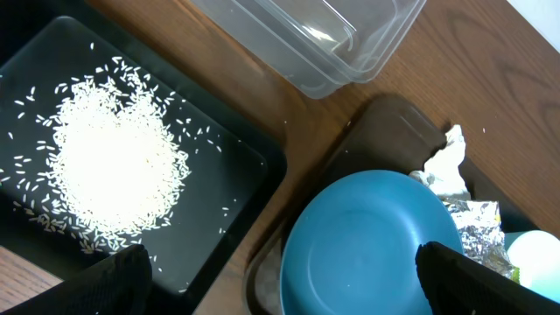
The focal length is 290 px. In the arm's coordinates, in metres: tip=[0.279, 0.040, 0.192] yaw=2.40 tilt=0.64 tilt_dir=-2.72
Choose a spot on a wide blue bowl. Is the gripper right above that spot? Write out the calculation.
Wide blue bowl: at (367, 236)
Going straight down, the gripper lands at: (224, 215)
Gap right in the picture ~ 0.158 m
Gap up in the picture ~ -0.025 m
Picture right, in the arm's axes = (cos(yaw), sin(yaw)) = (cos(2.40), sin(2.40)) = (-0.737, 0.675)
Picture up, in the arm's axes = (-sin(yaw), cos(yaw)) = (-0.675, -0.737)
Move = gap right * picture right + gap up * picture up = 0.158 * (-0.737, 0.675) + (-0.025) * (-0.675, -0.737) = (-0.100, 0.125) m
Goal = tip + move = (0.279, 0.040) + (-0.100, 0.125) = (0.179, 0.165) m
Distance to move = sqrt((-0.100)**2 + 0.125**2) = 0.160 m
Lined up (within 0.02 m)? 0.160 >= 0.02, so no
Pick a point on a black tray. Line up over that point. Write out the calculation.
Black tray: at (236, 183)
Going straight down, the gripper lands at: (224, 215)
Gap right in the picture ~ 0.011 m
Gap up in the picture ~ 0.032 m
Picture right, in the arm's axes = (cos(yaw), sin(yaw)) = (cos(2.40), sin(2.40)) = (-0.737, 0.675)
Picture up, in the arm's axes = (-sin(yaw), cos(yaw)) = (-0.675, -0.737)
Move = gap right * picture right + gap up * picture up = 0.011 * (-0.737, 0.675) + 0.032 * (-0.675, -0.737) = (-0.030, -0.016) m
Goal = tip + move = (0.279, 0.040) + (-0.030, -0.016) = (0.249, 0.024) m
Distance to move = sqrt((-0.030)**2 + (-0.016)**2) = 0.034 m
Already lined up (within 0.02 m)? 0.034 >= 0.02, so no
